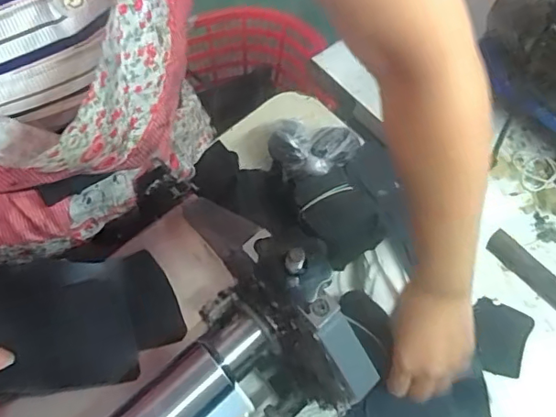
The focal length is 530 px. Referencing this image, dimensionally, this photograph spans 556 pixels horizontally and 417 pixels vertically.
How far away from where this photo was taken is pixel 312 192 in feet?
2.015

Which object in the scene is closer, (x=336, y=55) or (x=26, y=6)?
(x=26, y=6)

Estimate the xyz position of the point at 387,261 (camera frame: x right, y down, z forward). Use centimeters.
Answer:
(11.8, 5.6, 60.3)

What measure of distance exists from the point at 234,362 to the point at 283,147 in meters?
0.322

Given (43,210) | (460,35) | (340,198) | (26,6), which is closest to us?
(26,6)

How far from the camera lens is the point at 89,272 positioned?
1.379 ft

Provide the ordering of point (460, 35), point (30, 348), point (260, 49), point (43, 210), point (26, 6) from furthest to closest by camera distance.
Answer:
point (260, 49) > point (43, 210) > point (30, 348) > point (460, 35) > point (26, 6)

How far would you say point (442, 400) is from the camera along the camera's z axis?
0.588 metres

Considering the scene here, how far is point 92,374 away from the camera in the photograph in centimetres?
39.6

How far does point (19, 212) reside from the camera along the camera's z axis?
44.4 cm

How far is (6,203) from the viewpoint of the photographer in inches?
17.13

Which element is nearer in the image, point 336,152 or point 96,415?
point 96,415

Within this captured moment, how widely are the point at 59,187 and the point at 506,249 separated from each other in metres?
0.500

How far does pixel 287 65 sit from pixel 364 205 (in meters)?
0.909

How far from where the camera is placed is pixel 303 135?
0.655m

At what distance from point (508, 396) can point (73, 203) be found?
486 millimetres

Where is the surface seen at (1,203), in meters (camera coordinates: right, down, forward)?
(-0.235, -0.004, 0.434)

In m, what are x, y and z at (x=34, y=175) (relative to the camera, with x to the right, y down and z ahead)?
(-0.174, -0.024, 0.363)

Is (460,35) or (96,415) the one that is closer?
(460,35)

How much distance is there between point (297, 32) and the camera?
133.4 cm

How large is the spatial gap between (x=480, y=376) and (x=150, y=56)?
0.486m

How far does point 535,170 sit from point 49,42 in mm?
604

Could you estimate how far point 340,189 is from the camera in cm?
61.5
